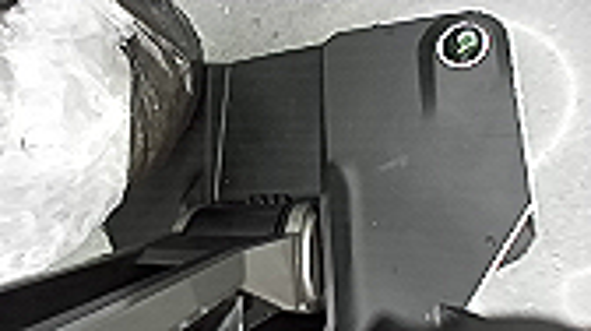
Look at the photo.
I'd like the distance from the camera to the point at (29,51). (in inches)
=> 10 inches
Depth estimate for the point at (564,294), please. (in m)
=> 0.58 metres
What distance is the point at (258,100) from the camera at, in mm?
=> 518 millimetres
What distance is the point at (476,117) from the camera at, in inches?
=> 14 inches
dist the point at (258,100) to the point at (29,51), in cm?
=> 30 centimetres
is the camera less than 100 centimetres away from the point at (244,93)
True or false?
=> true
